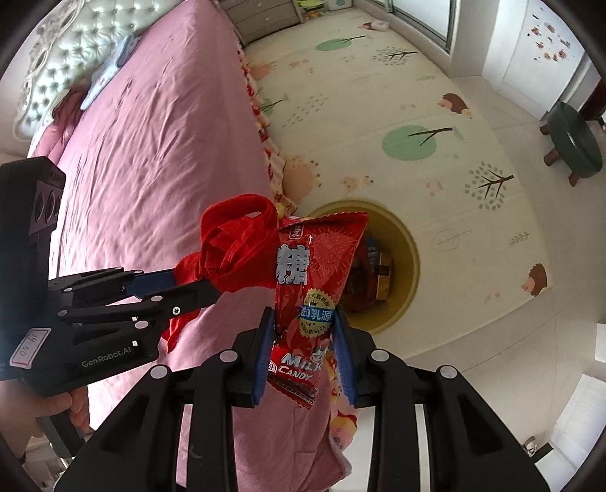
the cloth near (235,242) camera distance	126mm
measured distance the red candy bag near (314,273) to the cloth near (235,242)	47mm
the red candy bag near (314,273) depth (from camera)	115mm
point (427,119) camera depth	683mm
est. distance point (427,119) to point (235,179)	784mm
